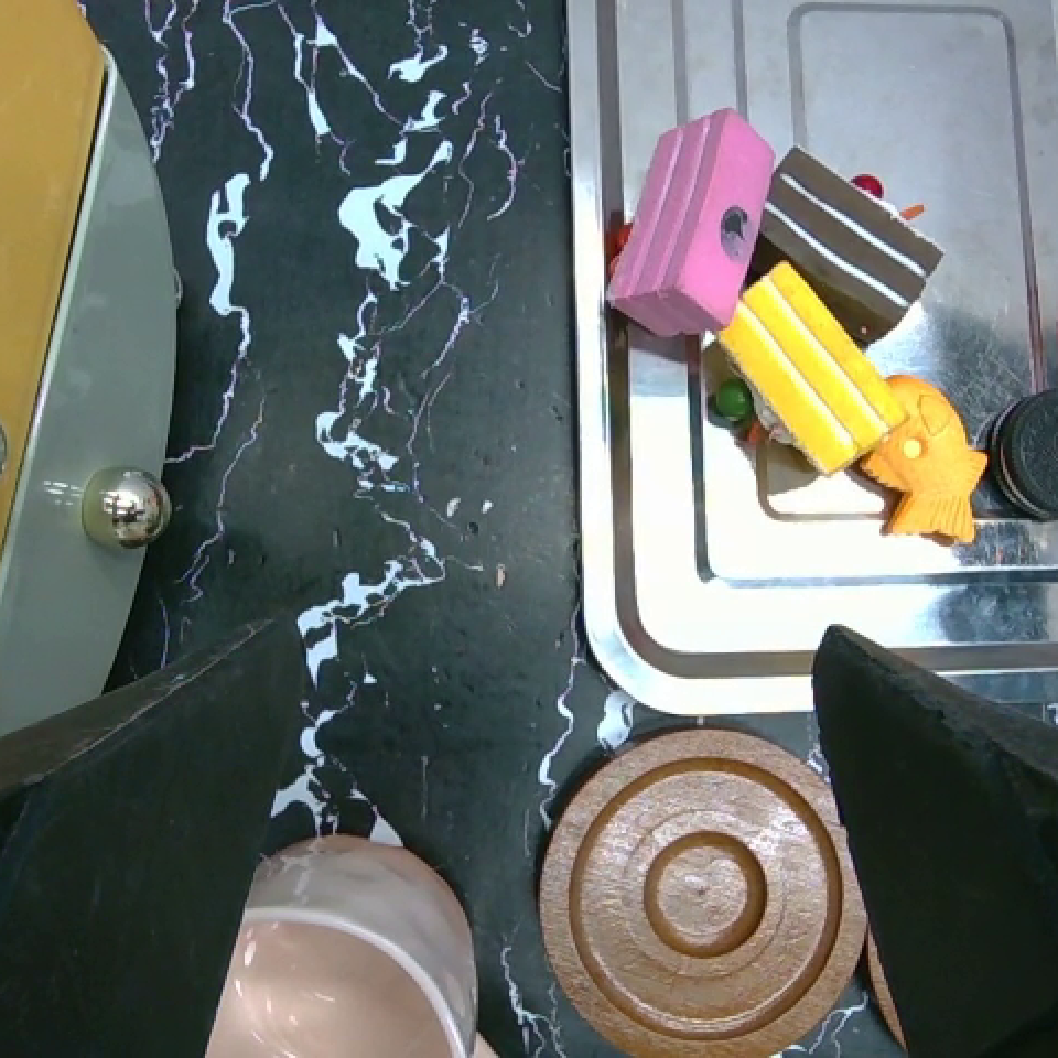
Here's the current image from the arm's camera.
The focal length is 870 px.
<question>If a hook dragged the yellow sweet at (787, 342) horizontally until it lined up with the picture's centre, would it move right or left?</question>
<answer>Left.</answer>
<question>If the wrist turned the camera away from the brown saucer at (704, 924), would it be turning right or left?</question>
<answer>Left.</answer>
